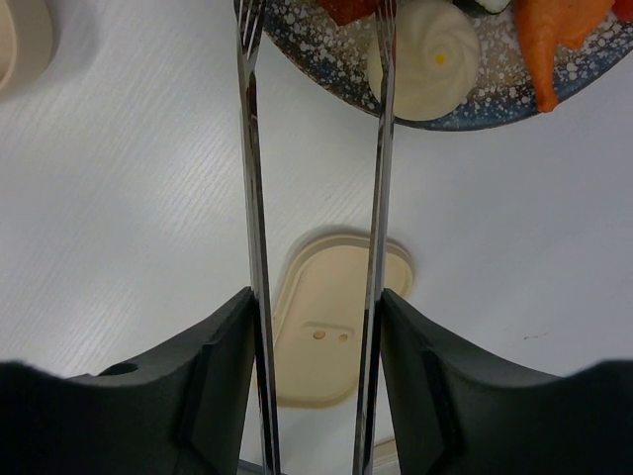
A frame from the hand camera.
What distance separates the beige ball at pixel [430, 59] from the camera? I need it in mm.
184 millimetres from the camera.
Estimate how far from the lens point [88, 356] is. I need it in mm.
Around 312 millimetres.
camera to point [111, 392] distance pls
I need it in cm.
Roughly 4.6 centimetres.
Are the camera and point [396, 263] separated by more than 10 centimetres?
yes
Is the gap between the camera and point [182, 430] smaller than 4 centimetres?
no
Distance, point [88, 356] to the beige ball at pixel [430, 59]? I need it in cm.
About 32.8 centimetres, straight-line.
